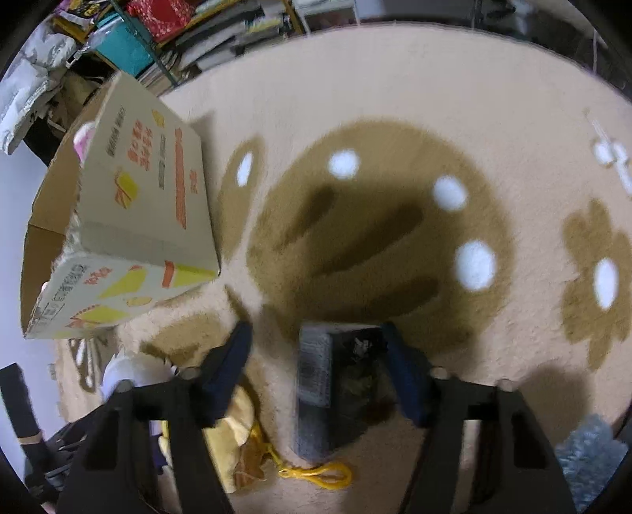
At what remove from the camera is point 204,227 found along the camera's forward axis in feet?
0.52

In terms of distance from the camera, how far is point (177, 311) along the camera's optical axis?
0.549 ft

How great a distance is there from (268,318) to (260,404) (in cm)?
5.9

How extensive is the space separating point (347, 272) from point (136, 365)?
17.4cm

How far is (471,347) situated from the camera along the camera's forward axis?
10.8 centimetres

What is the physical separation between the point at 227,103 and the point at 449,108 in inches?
8.27

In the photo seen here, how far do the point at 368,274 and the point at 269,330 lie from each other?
0.221ft

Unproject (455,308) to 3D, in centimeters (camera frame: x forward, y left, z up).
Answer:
(11.5, -7.6, -2.5)

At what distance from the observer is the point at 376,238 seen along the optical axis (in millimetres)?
135

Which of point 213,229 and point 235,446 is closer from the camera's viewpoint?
point 235,446

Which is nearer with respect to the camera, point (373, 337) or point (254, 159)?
point (373, 337)

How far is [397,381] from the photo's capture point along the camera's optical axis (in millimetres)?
75

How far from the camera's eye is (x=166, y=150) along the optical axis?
0.437 ft

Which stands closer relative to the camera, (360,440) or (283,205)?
(360,440)

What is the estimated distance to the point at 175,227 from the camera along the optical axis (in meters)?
0.13

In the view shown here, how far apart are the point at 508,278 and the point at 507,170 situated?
7.4cm

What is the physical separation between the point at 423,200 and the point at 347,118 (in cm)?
8.5

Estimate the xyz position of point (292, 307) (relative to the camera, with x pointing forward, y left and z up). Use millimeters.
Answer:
(142, 14, -27)

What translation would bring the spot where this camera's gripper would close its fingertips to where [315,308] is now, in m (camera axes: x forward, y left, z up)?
(0.008, 0.001, 0.010)

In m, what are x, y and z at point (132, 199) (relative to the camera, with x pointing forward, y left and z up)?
(0.095, 0.093, 0.032)

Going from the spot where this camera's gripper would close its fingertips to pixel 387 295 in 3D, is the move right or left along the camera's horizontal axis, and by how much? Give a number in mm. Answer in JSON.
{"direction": "right", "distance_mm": 38}

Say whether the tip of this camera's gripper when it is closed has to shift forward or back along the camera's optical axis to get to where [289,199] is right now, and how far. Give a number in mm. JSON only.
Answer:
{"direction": "forward", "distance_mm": 26}

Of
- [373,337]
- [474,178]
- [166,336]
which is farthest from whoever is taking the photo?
[166,336]

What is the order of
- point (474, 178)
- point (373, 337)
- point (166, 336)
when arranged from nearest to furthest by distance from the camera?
point (373, 337) < point (474, 178) < point (166, 336)

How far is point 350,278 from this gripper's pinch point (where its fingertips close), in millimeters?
34

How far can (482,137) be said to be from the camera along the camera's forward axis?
12.5 centimetres

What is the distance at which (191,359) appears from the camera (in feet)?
0.52
